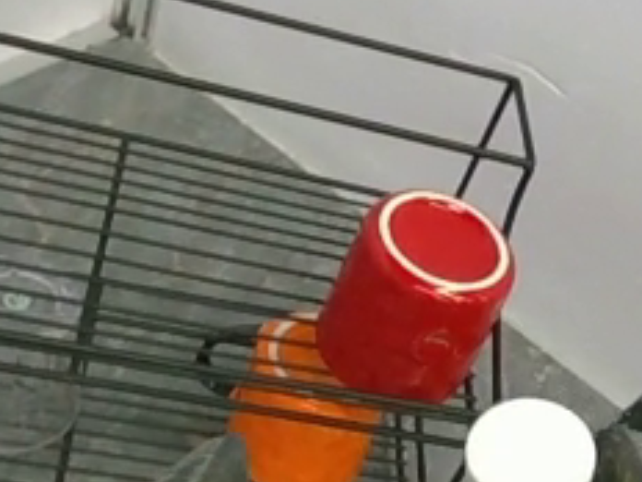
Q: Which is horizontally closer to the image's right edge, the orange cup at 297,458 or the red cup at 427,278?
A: The red cup.
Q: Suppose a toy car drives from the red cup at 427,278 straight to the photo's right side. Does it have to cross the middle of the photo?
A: No.
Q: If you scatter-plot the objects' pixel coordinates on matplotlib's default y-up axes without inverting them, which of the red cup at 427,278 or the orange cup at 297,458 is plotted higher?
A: The orange cup.
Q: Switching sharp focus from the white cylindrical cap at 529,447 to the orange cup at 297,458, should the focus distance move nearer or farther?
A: Farther.
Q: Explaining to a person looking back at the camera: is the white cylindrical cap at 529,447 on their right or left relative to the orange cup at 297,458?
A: Left.
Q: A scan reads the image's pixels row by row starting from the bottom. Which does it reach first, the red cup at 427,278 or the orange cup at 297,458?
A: The orange cup.
